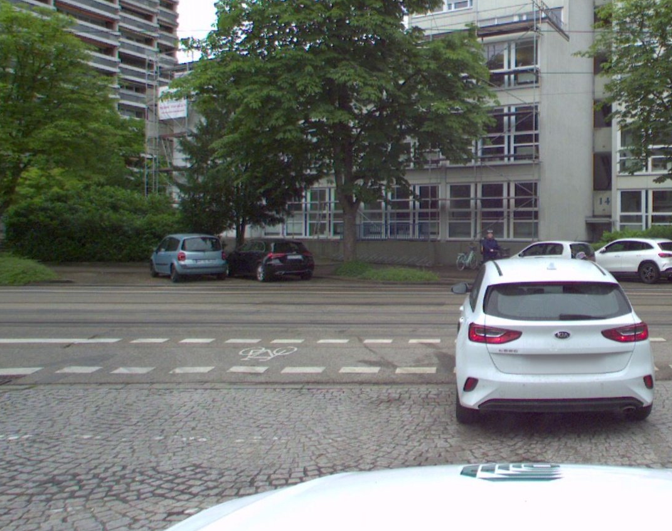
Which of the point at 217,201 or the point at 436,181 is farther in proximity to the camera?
the point at 436,181

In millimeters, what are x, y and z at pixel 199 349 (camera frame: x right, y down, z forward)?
(-1799, 1170, 9671)

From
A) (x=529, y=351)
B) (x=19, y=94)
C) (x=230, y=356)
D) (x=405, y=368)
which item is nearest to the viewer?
(x=529, y=351)

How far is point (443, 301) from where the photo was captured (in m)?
14.3

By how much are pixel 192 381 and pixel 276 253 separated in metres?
13.4

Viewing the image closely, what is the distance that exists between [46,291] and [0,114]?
9.30 m

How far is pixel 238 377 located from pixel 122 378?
136cm

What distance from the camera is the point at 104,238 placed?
3014 centimetres

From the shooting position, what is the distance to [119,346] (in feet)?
33.5

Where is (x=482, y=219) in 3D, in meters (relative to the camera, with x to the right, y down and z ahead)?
(7.36, -2.23, 29.56)

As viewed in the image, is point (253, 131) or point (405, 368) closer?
point (405, 368)

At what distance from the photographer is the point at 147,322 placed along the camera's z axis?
12.3 meters

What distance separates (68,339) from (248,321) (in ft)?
8.73

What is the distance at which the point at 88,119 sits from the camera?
2574cm

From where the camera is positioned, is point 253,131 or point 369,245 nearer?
point 253,131

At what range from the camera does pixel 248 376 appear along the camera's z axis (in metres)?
8.09

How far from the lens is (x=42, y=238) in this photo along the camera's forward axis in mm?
30605

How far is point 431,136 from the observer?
22600 millimetres

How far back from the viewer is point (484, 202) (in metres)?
34.3

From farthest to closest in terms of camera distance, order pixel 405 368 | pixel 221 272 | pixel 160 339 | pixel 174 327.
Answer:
pixel 221 272, pixel 174 327, pixel 160 339, pixel 405 368

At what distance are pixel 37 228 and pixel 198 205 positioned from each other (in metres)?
6.85

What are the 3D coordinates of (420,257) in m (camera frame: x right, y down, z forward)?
(4.34, -0.38, 30.20)

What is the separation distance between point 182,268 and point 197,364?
44.3 feet
